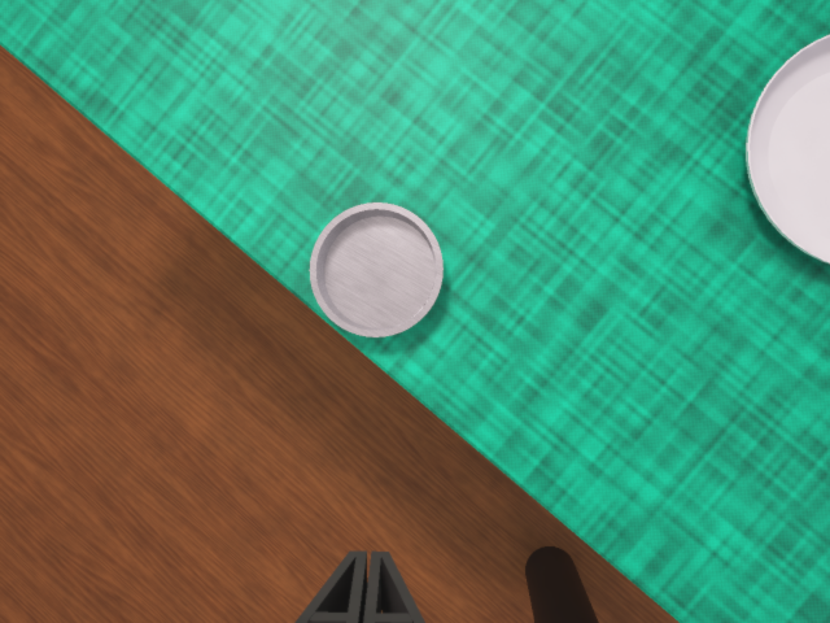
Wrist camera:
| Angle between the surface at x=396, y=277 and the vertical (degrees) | 90 |
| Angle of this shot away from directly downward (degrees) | 6 |
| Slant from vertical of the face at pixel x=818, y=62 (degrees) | 64 |
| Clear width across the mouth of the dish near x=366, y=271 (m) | 0.069 |
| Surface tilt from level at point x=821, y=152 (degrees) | 0 |
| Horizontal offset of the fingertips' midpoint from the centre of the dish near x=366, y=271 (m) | 0.098 |
